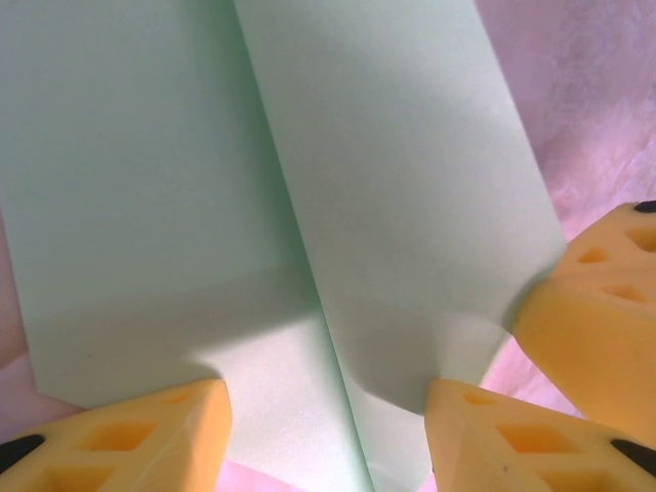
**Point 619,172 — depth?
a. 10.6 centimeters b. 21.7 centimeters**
b.

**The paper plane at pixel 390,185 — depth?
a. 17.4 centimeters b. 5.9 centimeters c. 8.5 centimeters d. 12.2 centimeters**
c.

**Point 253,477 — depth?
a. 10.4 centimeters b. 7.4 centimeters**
a.

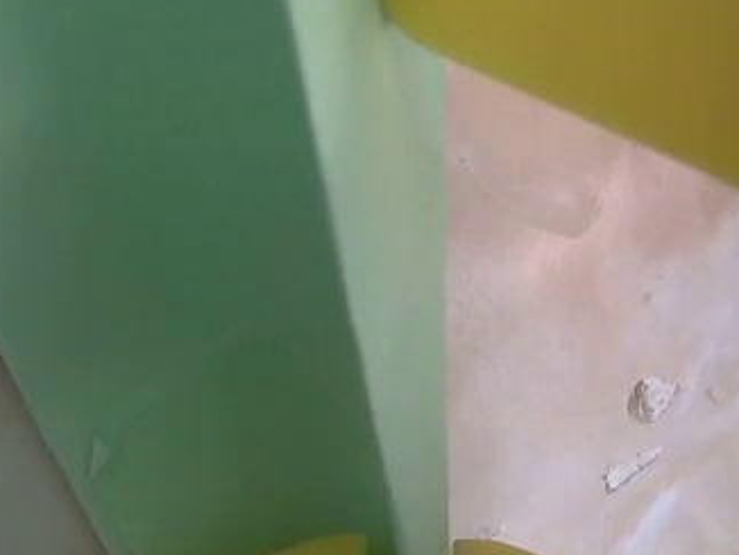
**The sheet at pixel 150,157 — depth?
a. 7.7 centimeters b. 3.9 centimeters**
a.

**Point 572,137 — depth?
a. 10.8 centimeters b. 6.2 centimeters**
a.

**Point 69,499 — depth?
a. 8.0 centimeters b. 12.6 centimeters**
a.

